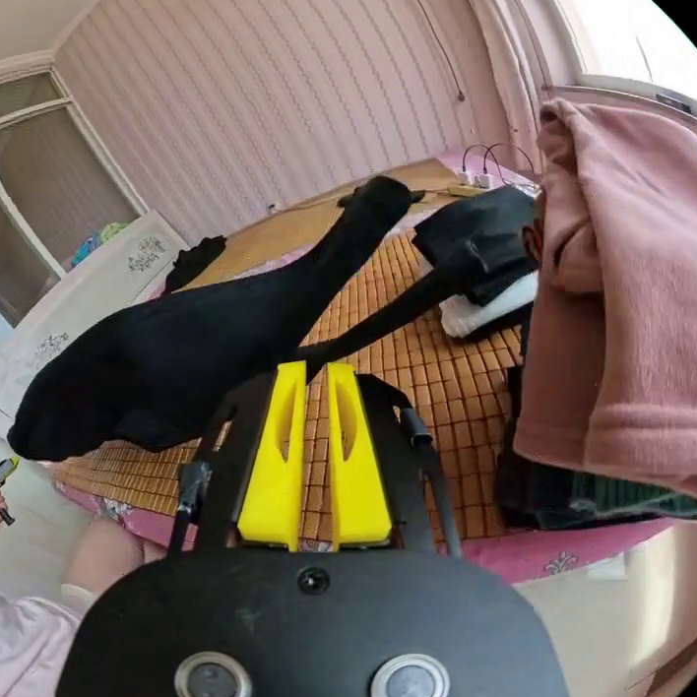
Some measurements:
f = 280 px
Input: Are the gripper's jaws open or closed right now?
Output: They are slightly open, with a narrow gap between them.
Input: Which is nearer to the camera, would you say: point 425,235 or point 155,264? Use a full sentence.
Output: Between point 425,235 and point 155,264, the one more in the foreground is point 425,235.
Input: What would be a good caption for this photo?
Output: A gripper reaches over a bed where dark clothes lie on a woven mat.
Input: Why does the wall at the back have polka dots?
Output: It has stripes, not polka dots.
